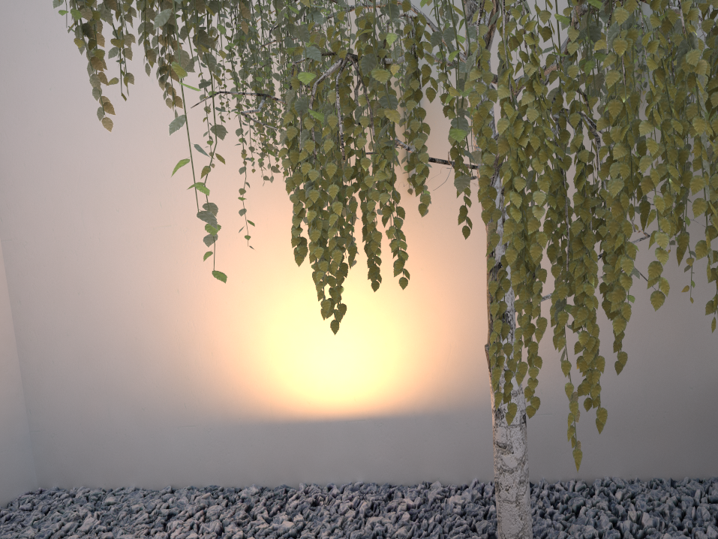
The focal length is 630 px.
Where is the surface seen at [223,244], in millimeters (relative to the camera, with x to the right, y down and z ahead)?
(-547, -101, 2906)

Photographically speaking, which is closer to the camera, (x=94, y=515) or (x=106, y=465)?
(x=94, y=515)

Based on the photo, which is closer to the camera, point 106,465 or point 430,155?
point 430,155

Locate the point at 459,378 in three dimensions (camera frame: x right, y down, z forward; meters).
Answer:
(0.40, 0.44, 2.53)

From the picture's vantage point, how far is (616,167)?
742 millimetres

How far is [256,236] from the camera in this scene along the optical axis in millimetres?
2844

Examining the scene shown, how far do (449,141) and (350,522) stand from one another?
167 centimetres

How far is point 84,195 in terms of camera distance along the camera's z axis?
3155 millimetres

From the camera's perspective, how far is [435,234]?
8.31 ft

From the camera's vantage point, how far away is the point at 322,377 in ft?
9.08

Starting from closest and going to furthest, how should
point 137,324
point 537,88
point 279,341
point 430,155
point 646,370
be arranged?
point 537,88, point 646,370, point 430,155, point 279,341, point 137,324

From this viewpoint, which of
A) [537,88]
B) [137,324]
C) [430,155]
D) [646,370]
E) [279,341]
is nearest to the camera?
[537,88]

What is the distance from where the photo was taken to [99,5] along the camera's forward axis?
1.49 metres

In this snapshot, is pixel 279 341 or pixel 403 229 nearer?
pixel 403 229

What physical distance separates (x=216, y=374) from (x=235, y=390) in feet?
0.36

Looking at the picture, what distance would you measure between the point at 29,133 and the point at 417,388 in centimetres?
204

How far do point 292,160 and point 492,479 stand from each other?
1.81m

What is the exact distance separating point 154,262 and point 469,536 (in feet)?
5.94

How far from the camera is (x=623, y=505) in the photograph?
2085 mm

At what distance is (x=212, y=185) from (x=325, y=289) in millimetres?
654

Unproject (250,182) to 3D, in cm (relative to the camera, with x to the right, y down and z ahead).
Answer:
(-43, -35, 284)

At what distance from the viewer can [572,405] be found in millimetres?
903

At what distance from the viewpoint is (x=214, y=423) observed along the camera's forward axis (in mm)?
2986
